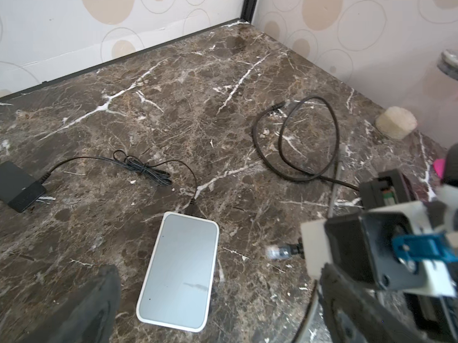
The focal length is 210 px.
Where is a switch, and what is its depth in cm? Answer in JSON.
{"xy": [179, 272], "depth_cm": 22.5}
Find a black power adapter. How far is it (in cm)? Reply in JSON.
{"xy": [11, 189], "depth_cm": 23.8}
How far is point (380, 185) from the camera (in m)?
0.160
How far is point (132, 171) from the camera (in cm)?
30.3
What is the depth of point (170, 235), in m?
0.244
